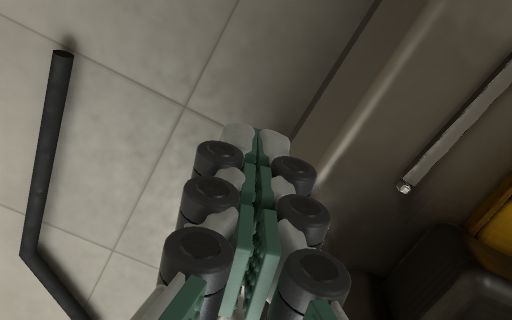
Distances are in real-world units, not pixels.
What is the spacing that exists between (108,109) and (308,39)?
2.025 ft

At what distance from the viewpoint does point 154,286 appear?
1.587 m

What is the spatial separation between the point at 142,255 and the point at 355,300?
1.214 m

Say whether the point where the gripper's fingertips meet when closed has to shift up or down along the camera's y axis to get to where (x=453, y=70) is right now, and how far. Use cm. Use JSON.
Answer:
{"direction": "up", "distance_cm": 8.3}

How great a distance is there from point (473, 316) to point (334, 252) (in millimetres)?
143

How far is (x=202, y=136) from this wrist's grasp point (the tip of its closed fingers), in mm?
1190

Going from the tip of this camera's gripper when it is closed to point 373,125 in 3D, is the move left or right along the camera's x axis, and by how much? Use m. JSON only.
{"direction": "right", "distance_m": 0.111}

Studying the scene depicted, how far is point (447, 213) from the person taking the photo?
444 millimetres

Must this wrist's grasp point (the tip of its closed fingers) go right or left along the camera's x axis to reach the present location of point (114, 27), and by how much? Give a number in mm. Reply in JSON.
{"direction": "left", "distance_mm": 384}

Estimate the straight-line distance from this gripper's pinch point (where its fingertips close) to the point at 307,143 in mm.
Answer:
337

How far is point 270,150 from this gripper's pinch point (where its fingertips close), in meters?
0.013

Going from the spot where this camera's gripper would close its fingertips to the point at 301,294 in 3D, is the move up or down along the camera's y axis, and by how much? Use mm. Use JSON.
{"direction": "down", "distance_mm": 22}

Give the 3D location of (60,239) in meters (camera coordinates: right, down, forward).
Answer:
(-0.673, 0.274, 1.492)

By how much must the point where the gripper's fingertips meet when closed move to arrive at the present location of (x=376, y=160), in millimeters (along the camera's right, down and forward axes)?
(118, -5, 267)

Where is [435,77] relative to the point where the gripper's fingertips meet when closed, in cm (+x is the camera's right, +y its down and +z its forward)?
(16.0, -7.8, 23.2)

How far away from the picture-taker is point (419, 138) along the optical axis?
0.407 m

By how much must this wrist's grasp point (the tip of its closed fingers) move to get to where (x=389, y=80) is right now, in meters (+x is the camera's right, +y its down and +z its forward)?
(0.120, -0.075, 0.233)

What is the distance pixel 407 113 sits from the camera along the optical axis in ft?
1.299

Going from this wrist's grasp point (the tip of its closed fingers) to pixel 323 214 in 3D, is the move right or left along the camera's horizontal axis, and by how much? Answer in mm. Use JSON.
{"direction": "right", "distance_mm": 20}

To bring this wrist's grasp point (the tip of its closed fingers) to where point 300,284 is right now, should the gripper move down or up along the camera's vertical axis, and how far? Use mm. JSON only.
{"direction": "down", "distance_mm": 20}
